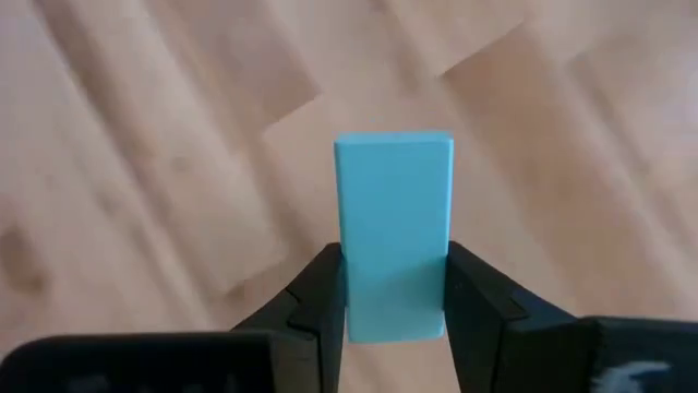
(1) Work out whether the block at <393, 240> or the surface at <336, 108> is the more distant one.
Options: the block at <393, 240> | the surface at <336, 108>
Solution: the surface at <336, 108>
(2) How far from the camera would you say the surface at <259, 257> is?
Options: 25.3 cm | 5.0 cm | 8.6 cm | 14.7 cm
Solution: 14.7 cm
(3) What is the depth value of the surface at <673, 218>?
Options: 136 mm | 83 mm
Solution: 136 mm
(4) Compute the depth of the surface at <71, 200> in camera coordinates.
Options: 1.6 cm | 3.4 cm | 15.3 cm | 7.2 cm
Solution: 15.3 cm
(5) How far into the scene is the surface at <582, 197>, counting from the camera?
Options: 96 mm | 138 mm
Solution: 138 mm
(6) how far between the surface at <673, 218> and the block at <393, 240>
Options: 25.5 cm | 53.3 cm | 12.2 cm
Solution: 12.2 cm
